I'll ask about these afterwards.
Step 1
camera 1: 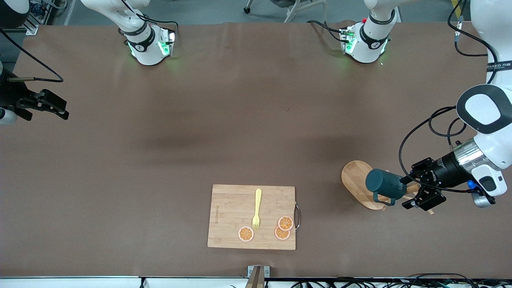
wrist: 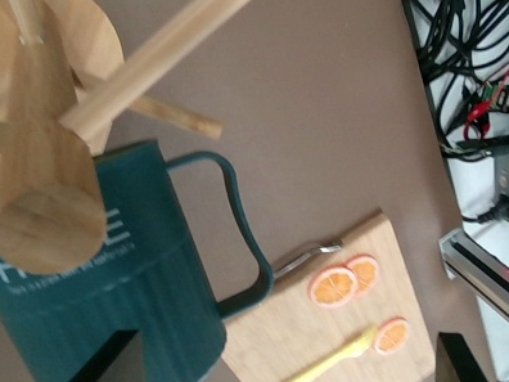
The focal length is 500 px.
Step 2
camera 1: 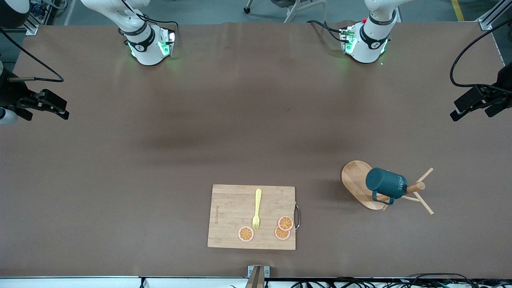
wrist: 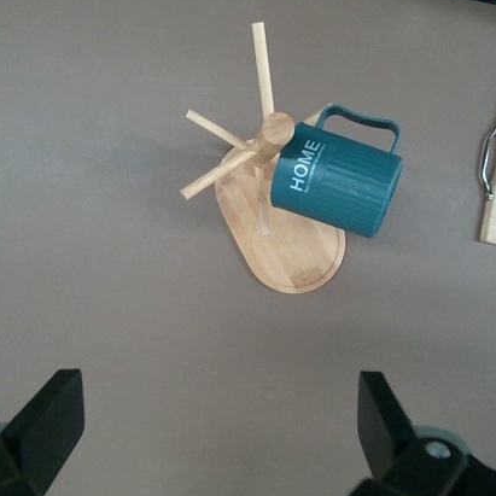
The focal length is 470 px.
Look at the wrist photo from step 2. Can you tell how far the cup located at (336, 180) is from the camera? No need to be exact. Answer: about 391 mm
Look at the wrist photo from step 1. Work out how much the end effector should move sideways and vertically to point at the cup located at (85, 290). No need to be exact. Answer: left: 72 mm / up: 20 mm
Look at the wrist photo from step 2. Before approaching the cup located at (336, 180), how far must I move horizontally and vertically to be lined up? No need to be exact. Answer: right: 82 mm / up: 77 mm
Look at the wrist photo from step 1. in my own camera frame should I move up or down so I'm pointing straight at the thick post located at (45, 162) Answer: up
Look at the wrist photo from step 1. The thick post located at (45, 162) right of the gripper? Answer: no
